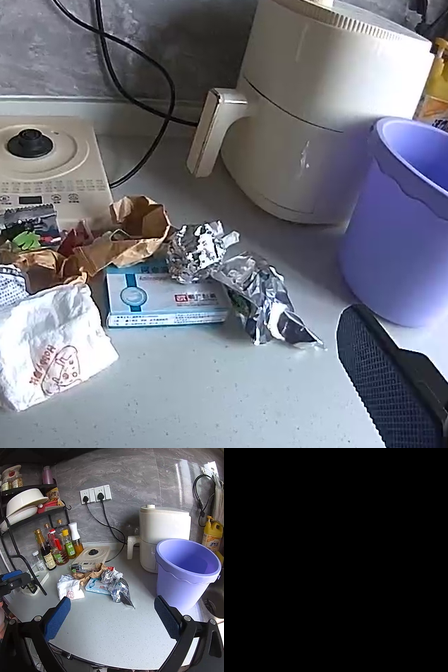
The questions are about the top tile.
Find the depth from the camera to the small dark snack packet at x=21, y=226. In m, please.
0.34 m

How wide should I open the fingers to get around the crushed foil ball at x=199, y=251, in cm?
5 cm

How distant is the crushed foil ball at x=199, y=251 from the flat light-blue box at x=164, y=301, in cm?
5 cm

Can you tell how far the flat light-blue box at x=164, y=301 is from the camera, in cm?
36 cm

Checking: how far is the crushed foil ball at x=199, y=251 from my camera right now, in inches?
14 in

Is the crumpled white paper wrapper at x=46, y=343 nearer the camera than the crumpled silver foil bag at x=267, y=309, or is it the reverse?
The crumpled white paper wrapper

